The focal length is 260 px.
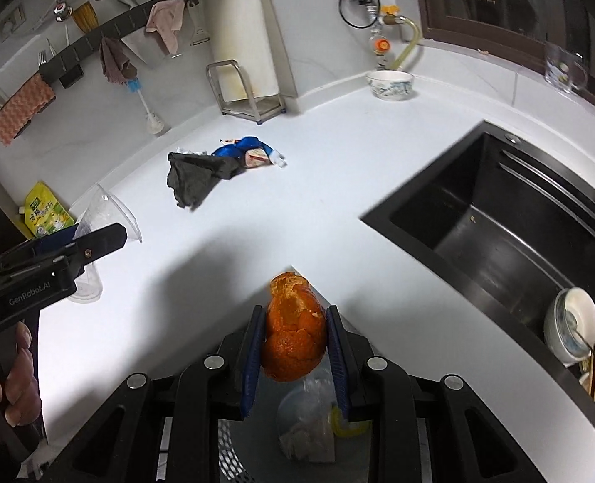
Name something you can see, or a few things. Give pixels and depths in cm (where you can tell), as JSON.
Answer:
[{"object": "black sink", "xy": [501, 231], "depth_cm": 44.9}, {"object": "orange peel", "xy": [290, 330], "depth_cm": 10.1}, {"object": "glass mug", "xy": [564, 70]}, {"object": "white bowl", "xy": [571, 325]}]

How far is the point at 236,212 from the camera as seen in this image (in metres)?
0.35

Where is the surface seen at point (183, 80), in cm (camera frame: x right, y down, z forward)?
(-30.6, -44.5, 54.5)

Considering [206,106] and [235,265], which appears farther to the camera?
[206,106]

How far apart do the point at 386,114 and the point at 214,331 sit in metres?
0.50

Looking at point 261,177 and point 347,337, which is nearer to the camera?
point 347,337

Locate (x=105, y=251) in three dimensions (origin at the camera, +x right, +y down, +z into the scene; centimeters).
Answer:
(-12.5, 0.5, 13.3)

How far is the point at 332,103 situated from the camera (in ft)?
1.80

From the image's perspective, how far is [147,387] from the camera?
0.188ft

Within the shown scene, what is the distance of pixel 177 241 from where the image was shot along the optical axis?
1.107ft

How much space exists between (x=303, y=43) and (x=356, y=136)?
272 mm

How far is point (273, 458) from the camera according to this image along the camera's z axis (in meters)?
0.32

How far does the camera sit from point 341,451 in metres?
0.35

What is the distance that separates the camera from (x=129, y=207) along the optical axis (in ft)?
1.48

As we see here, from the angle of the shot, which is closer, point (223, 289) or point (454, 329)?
point (454, 329)

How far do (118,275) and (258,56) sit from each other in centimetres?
46.5

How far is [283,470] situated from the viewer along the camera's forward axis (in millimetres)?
300

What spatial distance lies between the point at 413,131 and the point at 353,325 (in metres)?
0.37
